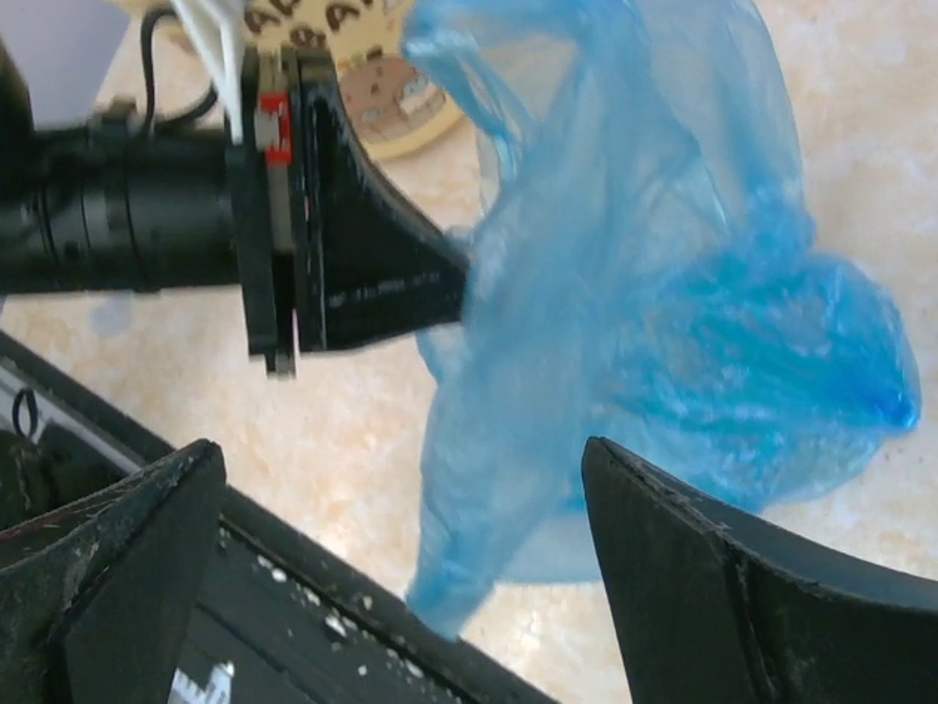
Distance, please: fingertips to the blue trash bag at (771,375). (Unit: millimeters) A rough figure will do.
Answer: 256
